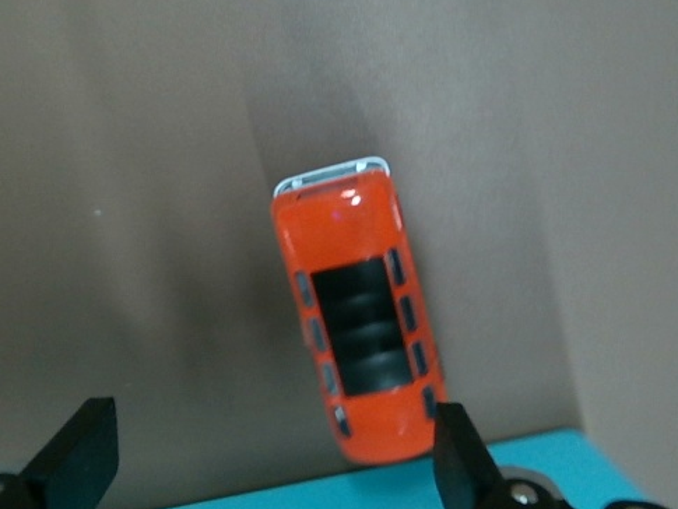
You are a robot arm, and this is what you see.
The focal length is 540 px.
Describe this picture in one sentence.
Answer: An orange toy vehicle with a dark panel on its roof lies on a plain grey-brown surface, with a bright blue edge and two dark gripper fingers at the bottom of the view.
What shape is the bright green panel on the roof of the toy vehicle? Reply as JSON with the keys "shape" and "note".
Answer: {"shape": "rectangular", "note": "The roof panel is black, not bright green."}
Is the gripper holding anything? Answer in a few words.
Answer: No, nothing is gripped.
Need the vertical delta between the gripper's pointing axis and the bus @ column 355, row 319 in end-effector coordinates. Answer in meters. A rough figure will do. Positive means down.
Answer: -0.02
Along the gripper's pointing direction, how far is the fingertip plane from the bus @ column 355, row 319, in meters? A rough figure will do.
Answer: 0.04
